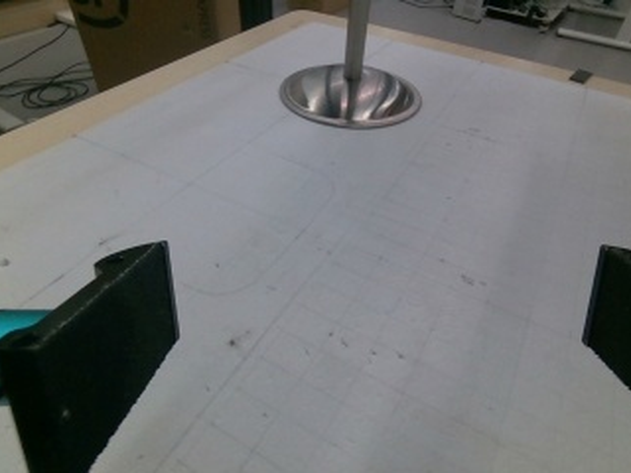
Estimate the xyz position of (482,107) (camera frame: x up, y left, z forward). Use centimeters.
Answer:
(13.8, -17.8, 44.8)

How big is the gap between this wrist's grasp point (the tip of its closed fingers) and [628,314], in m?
0.06

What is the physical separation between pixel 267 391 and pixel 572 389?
15.6cm

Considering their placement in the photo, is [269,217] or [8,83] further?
[8,83]

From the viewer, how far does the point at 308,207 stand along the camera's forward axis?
31.4 centimetres

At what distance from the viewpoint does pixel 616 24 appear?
302.3 centimetres

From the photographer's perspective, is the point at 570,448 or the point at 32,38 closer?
the point at 570,448

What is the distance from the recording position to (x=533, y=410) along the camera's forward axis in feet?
0.67

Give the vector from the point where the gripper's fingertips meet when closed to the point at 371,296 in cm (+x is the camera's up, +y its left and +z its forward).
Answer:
(-2.8, -1.8, 14.2)

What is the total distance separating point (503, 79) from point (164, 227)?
435mm

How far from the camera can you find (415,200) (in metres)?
0.33

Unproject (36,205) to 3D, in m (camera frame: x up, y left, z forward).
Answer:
(0.021, 0.194, 0.306)

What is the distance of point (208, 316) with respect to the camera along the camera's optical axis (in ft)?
0.79

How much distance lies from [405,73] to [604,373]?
0.39 meters

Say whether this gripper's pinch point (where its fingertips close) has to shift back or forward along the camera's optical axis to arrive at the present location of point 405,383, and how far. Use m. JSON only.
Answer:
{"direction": "forward", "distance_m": 0.102}

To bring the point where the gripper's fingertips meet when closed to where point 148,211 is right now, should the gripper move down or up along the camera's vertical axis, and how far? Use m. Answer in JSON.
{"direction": "up", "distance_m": 0.025}

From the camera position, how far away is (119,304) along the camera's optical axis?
0.251 ft

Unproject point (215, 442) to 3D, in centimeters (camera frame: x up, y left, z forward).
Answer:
(-9.2, 4.4, 19.2)

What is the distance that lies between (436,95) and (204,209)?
0.30 metres

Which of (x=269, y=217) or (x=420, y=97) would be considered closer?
(x=269, y=217)

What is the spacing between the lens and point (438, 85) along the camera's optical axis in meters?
0.48

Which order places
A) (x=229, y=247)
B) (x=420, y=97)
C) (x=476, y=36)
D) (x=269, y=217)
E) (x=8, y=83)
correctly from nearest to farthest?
(x=229, y=247) < (x=269, y=217) < (x=420, y=97) < (x=8, y=83) < (x=476, y=36)

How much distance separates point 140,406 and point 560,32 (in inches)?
138.24

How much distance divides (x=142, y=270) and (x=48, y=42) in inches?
99.89

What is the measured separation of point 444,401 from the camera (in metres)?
0.21

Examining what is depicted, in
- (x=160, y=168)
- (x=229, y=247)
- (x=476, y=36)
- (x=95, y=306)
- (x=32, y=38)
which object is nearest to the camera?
(x=95, y=306)

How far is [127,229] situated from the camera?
29.1 cm
